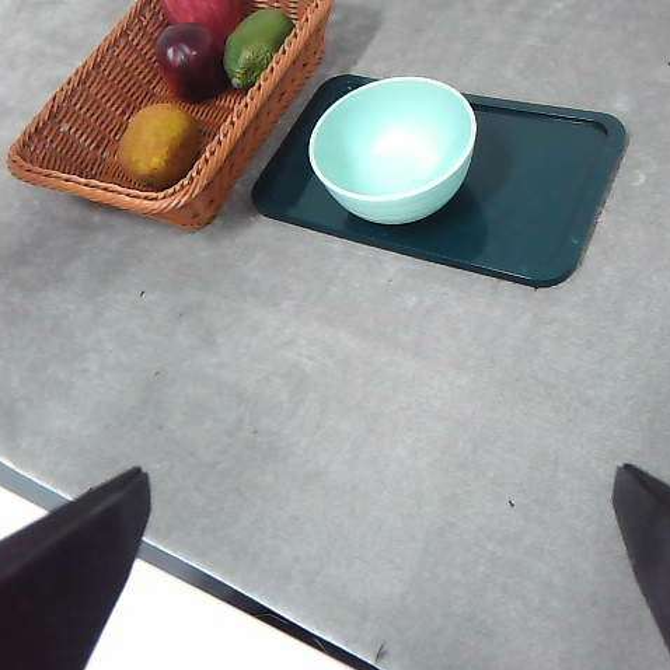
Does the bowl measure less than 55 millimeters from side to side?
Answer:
no
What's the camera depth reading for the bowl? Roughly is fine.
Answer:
Roughly 496 millimeters.
